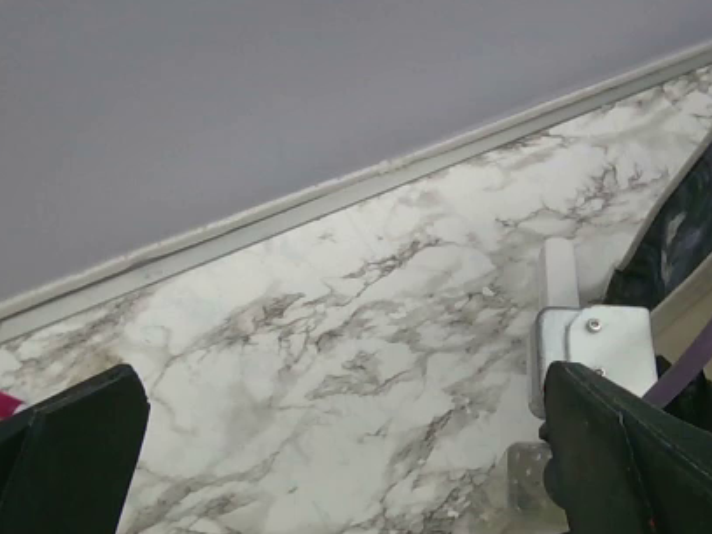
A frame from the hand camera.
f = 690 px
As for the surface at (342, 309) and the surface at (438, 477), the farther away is the surface at (342, 309).
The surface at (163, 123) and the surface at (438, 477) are 36.0 cm apart.
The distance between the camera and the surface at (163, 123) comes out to 56.0 cm.
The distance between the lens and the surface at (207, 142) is 59.7 cm.
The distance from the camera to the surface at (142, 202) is 61.7 cm.
